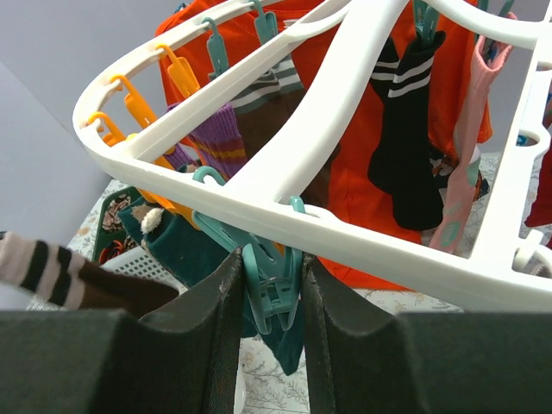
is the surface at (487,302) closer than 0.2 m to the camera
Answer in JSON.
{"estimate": true}
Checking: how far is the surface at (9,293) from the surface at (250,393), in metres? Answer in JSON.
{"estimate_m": 0.653}
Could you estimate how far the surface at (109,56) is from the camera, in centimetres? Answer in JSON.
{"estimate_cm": 72.5}
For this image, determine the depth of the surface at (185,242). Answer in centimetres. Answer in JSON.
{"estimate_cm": 24.9}
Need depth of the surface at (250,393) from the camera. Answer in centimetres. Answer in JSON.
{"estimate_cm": 51.7}
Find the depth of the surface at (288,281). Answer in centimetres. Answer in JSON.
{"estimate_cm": 14.0}
